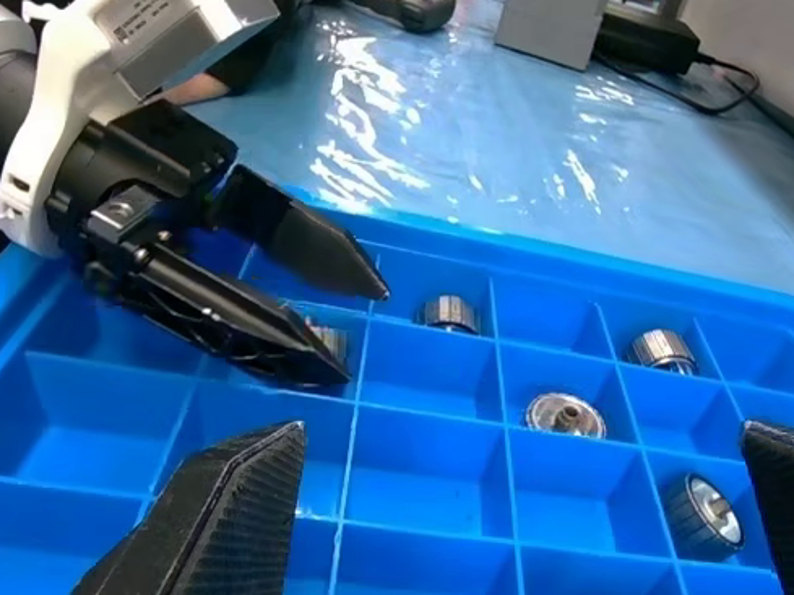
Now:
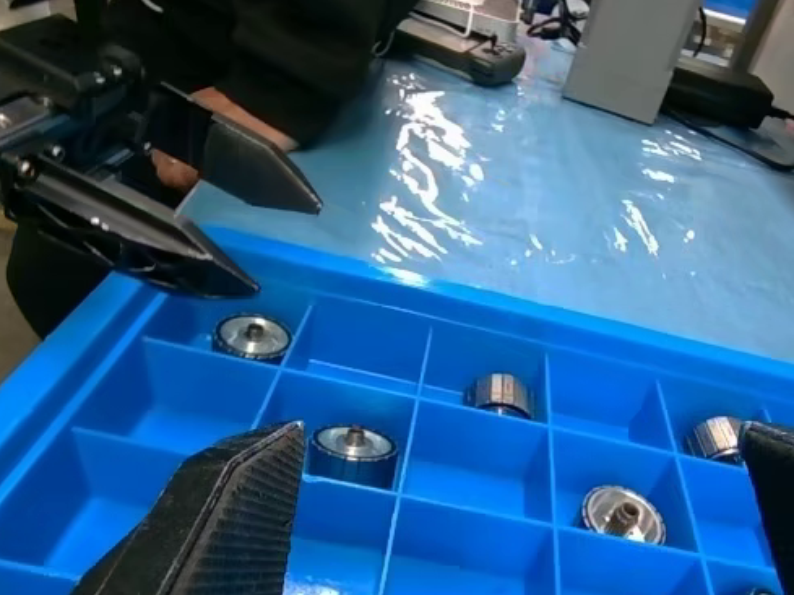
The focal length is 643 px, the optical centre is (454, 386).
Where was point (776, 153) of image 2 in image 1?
[704, 98]
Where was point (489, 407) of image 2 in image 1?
[438, 325]
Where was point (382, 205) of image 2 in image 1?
[320, 148]
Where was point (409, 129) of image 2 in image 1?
[343, 74]
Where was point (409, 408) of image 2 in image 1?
[362, 327]
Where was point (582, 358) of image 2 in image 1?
[524, 278]
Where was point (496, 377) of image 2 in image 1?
[443, 299]
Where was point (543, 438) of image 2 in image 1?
[491, 351]
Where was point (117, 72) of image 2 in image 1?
moved
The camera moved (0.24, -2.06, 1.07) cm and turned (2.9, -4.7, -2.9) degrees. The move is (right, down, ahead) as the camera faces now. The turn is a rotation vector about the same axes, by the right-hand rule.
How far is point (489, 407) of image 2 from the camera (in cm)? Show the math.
In image 1: (438, 325)
Lens distortion: small
Corrected for the turn = (438, 325) rotated by (-2.9, 4.7, 2.9) degrees = (493, 358)
Disparity in y = 358 - 407 = -49 px
Pixels from centre = 358 - 386 = -28 px
Depth = (focal length * move down - pixels from centre * move ahead) / disparity = (643 * (-2.06) - (-28) * 1.07) / (-49) = (-1324.58 - (-29.96)) / (-49) = -1294.62 / (-49) = 26.4 cm
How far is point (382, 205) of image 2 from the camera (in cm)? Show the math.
In image 1: (320, 148)
Lens distortion: small
Corrected for the turn = (320, 148) rotated by (-2.9, 4.7, 2.9) degrees = (387, 182)
Disparity in y = 182 - 205 = -23 px
Pixels from centre = 182 - 386 = -204 px
Depth = (focal length * move down - pixels from centre * move ahead) / disparity = (643 * (-2.06) - (-204) * 1.07) / (-23) = (-1324.58 - (-218.28)) / (-23) = -1106.3 / (-23) = 48.1 cm
